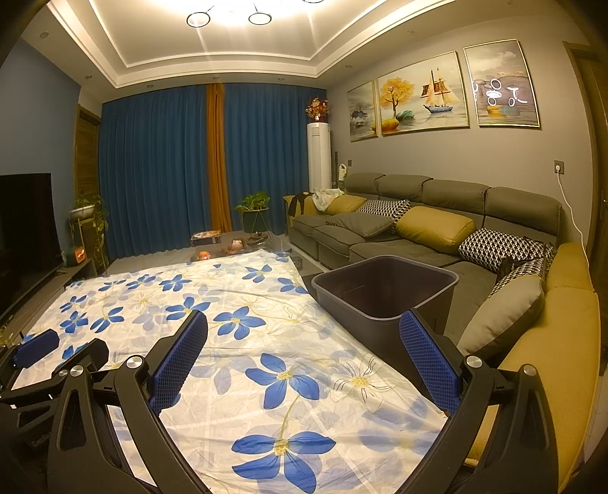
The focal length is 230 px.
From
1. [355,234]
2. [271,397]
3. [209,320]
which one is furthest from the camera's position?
[355,234]

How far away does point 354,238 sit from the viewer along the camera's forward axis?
6.202 feet

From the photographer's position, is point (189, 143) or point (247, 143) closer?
point (189, 143)

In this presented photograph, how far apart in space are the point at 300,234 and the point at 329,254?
71.7cm

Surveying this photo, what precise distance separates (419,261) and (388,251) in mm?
253

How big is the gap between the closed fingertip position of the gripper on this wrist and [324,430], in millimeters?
184

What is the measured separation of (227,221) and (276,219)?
760 millimetres

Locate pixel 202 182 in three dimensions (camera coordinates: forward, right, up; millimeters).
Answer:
(3067, -1425, 942)

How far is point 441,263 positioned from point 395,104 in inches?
76.37

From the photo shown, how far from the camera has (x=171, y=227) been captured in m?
3.026

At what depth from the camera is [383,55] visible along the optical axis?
2.000 meters

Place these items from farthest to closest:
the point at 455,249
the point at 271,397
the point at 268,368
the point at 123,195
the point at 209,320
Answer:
the point at 123,195 → the point at 455,249 → the point at 209,320 → the point at 268,368 → the point at 271,397

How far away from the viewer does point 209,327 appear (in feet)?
1.309

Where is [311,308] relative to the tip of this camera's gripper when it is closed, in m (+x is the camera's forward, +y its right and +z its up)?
(0.335, 0.017, -0.084)

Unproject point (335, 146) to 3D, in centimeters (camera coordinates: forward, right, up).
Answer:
(352.6, 53.5, 164.4)

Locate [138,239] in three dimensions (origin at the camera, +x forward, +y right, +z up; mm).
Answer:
(2841, -2391, 133)

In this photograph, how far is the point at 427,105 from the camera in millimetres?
1780

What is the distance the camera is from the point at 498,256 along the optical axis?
100.8 centimetres

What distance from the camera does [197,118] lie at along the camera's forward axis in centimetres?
278.2

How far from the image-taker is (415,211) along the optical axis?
1.813 meters

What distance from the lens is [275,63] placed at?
2589 millimetres

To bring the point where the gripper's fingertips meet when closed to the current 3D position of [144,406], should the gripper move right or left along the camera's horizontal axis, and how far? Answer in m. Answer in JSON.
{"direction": "left", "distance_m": 0.045}

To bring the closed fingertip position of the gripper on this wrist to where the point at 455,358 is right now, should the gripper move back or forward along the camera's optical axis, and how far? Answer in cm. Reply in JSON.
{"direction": "back", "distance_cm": 6.5}

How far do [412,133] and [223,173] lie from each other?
2.556 m

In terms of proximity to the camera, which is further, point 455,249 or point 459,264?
point 455,249

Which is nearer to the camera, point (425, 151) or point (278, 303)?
point (278, 303)

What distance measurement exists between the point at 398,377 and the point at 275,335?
214 millimetres
